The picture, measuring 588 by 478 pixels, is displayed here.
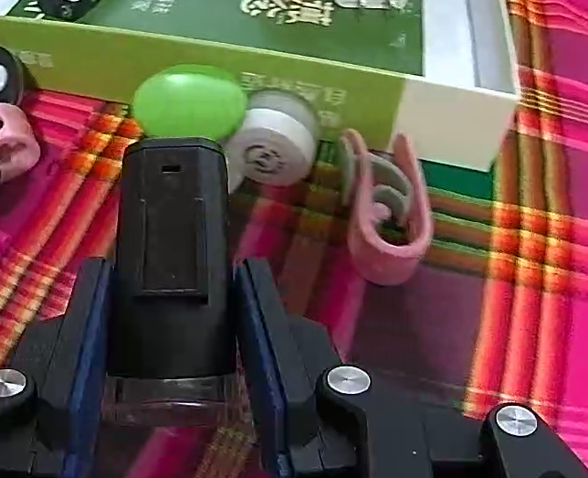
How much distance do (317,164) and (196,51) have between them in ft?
0.176

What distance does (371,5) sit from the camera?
0.229 metres

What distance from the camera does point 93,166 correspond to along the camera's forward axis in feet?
0.584

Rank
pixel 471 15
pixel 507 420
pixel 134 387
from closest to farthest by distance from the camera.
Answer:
1. pixel 507 420
2. pixel 134 387
3. pixel 471 15

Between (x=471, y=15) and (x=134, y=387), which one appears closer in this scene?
(x=134, y=387)

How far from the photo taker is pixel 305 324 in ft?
0.333

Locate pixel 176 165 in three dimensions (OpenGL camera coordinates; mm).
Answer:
(-26, 16, -122)

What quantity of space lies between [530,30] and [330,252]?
0.504 ft

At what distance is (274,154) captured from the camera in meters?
0.164

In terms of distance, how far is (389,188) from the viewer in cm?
16.4

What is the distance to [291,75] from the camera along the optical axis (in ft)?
0.544

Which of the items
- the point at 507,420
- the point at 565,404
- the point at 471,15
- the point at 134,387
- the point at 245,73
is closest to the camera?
the point at 507,420

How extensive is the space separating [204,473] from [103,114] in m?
0.128

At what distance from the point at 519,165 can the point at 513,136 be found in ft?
0.045

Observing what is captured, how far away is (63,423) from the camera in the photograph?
0.071 metres

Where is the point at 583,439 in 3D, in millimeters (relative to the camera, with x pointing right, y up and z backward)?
(85, -60, -139)

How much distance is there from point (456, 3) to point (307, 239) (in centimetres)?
14.6

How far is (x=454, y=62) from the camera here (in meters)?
0.215

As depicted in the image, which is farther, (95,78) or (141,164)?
(95,78)

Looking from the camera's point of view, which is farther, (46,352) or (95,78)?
(95,78)

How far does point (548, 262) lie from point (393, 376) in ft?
0.211

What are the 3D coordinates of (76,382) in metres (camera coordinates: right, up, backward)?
(-0.031, -0.023, -0.078)

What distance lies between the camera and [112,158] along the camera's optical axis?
0.180m
